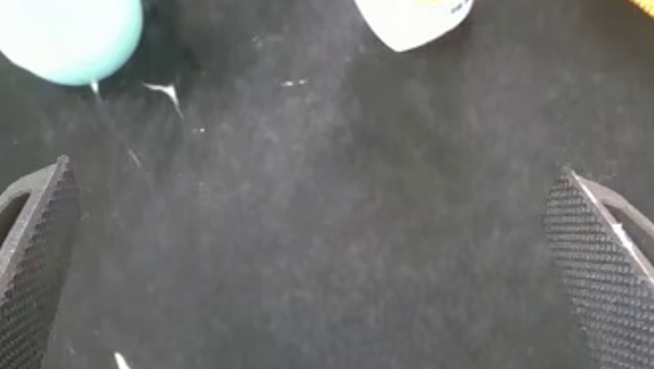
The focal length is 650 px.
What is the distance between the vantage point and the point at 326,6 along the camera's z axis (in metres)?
0.321

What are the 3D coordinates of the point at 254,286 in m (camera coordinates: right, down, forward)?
(-0.030, 0.042, 0.262)

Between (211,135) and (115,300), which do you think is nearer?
(115,300)

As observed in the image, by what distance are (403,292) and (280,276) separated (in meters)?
0.050

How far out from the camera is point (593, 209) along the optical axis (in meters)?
0.119

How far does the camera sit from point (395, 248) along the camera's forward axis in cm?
26.4

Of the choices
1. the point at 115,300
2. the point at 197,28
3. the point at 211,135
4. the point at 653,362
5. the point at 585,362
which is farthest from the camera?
the point at 197,28

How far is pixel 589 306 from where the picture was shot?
12.1 cm

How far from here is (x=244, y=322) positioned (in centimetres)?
25.6

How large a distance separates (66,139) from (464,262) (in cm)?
19.3

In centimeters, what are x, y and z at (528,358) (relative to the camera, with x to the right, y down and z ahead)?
(7.3, 6.4, 24.0)

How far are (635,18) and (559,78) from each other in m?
0.043

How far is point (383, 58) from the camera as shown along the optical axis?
303 millimetres

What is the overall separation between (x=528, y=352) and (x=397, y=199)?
7.8 cm

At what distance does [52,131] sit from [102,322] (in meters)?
0.102

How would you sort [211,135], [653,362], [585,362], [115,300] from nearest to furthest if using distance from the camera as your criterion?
[653,362] < [585,362] < [115,300] < [211,135]

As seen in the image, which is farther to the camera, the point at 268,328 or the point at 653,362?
the point at 268,328

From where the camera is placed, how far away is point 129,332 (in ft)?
0.849

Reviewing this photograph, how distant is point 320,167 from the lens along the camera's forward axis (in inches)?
11.15

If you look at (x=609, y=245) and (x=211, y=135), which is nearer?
(x=609, y=245)

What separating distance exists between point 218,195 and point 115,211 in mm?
48

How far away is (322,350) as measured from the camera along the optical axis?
249 millimetres

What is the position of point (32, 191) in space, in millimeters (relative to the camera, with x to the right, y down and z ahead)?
(-57, 1, 119)
